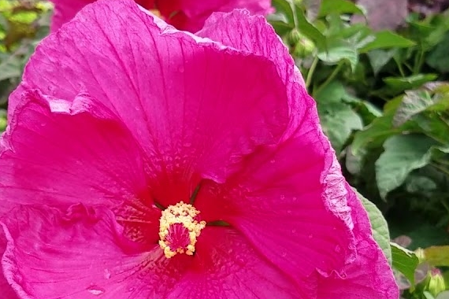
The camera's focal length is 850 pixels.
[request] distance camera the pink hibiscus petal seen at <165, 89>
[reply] 42.2cm
